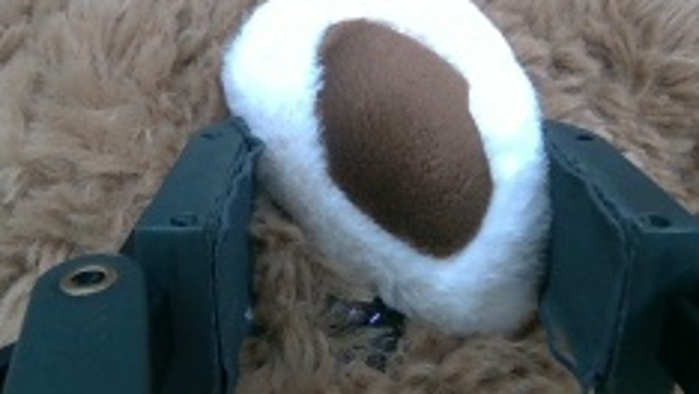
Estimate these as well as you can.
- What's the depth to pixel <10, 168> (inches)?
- Close to 4.5 inches.
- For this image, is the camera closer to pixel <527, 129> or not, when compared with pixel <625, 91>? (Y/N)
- Y
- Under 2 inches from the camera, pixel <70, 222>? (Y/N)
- N
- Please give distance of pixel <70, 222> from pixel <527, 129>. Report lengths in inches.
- Best guess: 2.7 inches.
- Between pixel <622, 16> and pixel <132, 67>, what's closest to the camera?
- Pixel <132, 67>.
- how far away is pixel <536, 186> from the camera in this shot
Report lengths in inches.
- I'd say 3.8 inches.
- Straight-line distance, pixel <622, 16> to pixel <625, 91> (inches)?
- Best guess: 0.8 inches.
